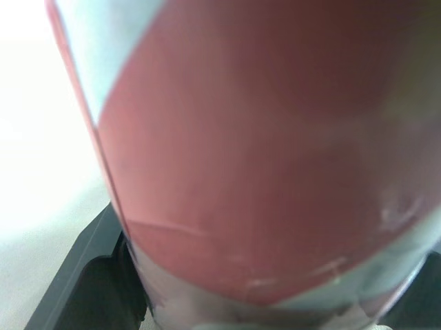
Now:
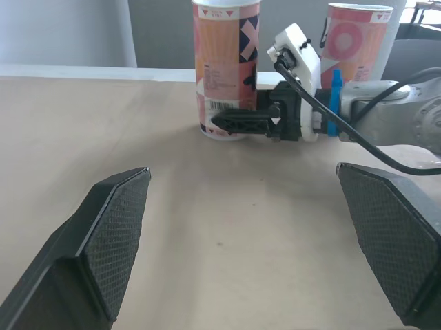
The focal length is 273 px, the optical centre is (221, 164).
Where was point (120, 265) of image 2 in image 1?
on the gripper
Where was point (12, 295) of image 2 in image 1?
on the gripper
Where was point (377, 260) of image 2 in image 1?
on the gripper
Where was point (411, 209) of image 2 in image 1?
on the gripper
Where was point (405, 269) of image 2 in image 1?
on the gripper
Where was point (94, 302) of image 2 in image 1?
on the gripper
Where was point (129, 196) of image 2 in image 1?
on the gripper
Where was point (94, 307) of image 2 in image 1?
on the gripper
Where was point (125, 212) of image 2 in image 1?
on the gripper
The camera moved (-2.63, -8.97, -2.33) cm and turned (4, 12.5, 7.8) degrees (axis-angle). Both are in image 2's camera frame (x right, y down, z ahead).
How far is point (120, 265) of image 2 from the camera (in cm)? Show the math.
Same point in image 1: it moves with the camera, so can't triangulate
Depth: about 7.2 cm
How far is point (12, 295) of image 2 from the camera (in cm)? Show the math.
Same point in image 1: it moves with the camera, so can't triangulate
Depth: about 5.1 cm
